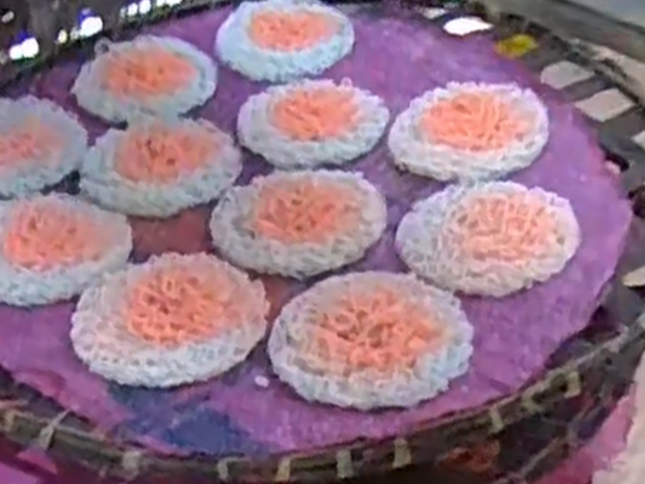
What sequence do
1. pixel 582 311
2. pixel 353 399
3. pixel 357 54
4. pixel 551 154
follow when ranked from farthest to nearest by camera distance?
pixel 357 54 → pixel 551 154 → pixel 582 311 → pixel 353 399

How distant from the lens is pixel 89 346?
16.45 inches

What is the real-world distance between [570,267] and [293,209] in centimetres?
13.1

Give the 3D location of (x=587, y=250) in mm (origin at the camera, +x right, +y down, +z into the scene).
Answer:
(116, 4, 452)

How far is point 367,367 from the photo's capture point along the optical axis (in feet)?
1.29

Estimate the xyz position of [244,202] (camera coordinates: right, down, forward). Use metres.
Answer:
(-0.038, -0.020, 0.502)

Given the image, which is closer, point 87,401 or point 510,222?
point 87,401

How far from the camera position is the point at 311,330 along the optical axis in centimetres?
41.7

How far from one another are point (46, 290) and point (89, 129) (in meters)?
0.13

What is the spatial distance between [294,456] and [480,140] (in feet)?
0.72

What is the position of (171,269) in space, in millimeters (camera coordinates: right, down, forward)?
(-67, 12, 455)

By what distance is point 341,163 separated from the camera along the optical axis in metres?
0.52

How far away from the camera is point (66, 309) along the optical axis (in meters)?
0.44

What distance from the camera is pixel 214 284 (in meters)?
0.45

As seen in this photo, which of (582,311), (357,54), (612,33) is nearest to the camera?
(582,311)

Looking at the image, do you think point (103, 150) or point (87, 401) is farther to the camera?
point (103, 150)

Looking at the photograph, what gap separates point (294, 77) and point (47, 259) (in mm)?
193

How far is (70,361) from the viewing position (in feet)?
1.36

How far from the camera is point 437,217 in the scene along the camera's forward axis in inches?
18.71

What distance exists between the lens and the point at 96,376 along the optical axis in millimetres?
405

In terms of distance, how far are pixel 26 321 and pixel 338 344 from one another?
133 millimetres

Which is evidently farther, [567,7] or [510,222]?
[567,7]

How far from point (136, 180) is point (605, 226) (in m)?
0.23
